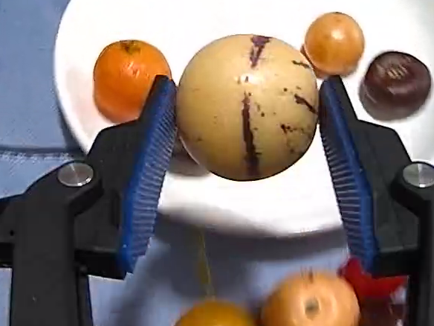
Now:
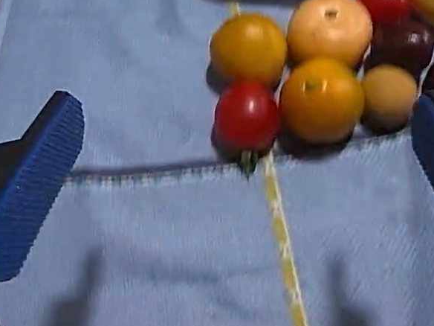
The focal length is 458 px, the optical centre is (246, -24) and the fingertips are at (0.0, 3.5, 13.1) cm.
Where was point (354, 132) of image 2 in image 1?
out of view
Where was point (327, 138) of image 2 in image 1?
out of view
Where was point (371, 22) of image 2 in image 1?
[358, 307]
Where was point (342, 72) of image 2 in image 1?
out of view
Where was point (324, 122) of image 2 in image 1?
out of view
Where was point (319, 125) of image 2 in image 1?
out of view
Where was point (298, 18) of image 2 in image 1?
[273, 308]
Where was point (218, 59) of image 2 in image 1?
out of view
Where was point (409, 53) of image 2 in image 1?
out of view
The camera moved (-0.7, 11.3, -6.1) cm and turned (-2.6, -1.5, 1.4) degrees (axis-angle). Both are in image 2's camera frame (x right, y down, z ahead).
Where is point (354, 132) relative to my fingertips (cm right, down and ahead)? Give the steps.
In image 1: out of view, so can't triangulate
Depth by eye ≈ 20.3 cm
Right of the camera ≈ 5.1 cm
Down from the camera ≈ 7.4 cm
Offset = (right, down, depth) − fingertips = (5.1, 7.4, 20.3) − (0.0, 3.5, 13.1) = (5.1, 3.9, 7.2) cm
Would closing now pinch that exact spot? no
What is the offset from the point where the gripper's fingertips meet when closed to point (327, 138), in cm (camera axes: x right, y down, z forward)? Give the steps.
In image 1: out of view, so can't triangulate
Depth by eye ≈ 18.7 cm
Right of the camera ≈ 3.5 cm
Down from the camera ≈ 7.0 cm
Offset = (right, down, depth) − fingertips = (3.5, 7.0, 18.7) − (0.0, 3.5, 13.1) = (3.5, 3.5, 5.6) cm
Would closing now pinch that exact spot? no
